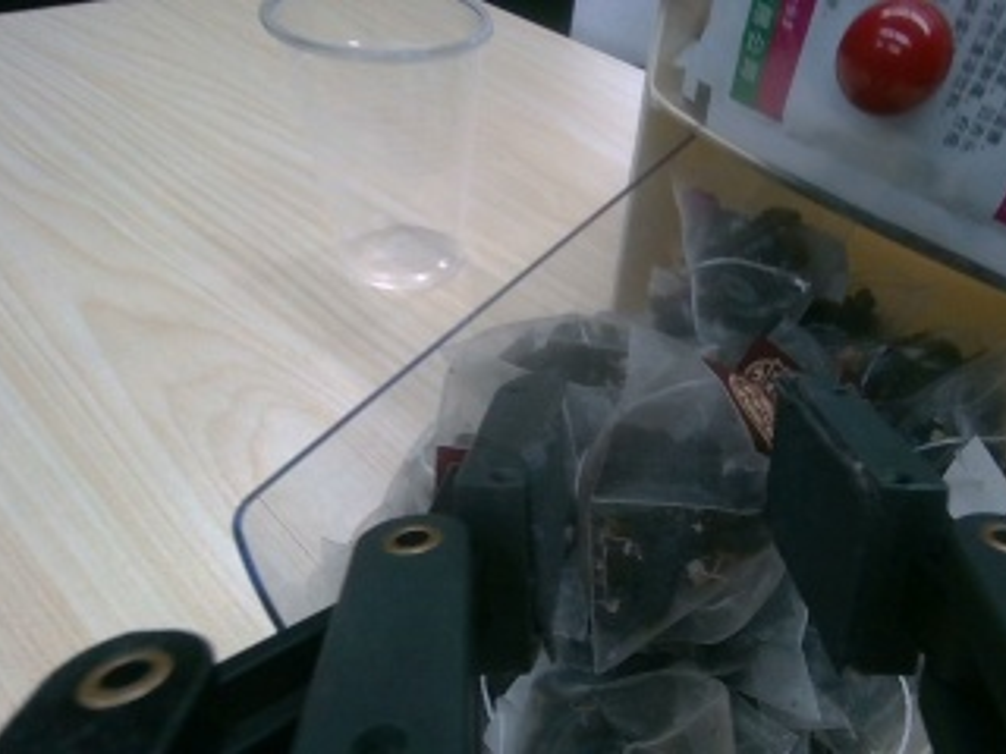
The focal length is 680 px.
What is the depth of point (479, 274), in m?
0.281
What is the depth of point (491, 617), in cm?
7.4
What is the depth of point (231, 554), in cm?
18.3
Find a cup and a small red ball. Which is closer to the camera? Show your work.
Cup: pixel (388, 51), depth ≈ 19.1 cm
Small red ball: pixel (897, 48), depth ≈ 10.6 cm
Compare the depths: 10.6 < 19.1
Closer: small red ball
